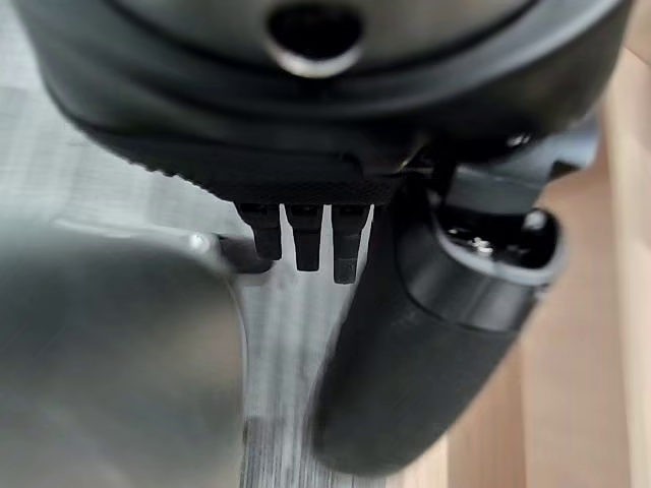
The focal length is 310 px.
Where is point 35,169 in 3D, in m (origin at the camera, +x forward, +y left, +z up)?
(0.485, 0.479, 0.135)

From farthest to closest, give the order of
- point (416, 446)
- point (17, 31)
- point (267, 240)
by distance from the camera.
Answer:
point (17, 31)
point (267, 240)
point (416, 446)

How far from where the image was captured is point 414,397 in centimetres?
7.2

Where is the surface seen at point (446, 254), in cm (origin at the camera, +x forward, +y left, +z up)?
(5.5, -1.9, 0.0)

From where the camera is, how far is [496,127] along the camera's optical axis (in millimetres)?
51

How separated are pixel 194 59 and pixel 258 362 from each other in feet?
1.755

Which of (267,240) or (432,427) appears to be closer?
(432,427)

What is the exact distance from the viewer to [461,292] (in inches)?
2.21

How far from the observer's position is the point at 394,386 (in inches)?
2.84

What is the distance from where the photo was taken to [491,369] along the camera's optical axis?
67 millimetres

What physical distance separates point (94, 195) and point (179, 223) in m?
0.134

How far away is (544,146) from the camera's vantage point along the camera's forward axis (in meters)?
0.054

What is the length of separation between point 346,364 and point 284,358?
0.492 meters

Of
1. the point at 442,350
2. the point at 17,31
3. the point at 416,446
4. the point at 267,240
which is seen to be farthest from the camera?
the point at 17,31

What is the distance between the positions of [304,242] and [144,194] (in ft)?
1.593

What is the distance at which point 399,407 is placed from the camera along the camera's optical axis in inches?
2.94

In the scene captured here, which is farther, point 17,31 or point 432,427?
point 17,31

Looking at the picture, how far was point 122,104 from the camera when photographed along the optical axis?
0.165 ft

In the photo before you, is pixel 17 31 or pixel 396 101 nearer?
pixel 396 101

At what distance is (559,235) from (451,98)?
0.114 ft

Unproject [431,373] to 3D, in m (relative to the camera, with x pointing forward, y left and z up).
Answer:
(0.066, -0.020, -0.026)

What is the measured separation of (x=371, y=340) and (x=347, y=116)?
0.151 feet

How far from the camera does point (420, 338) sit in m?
0.062
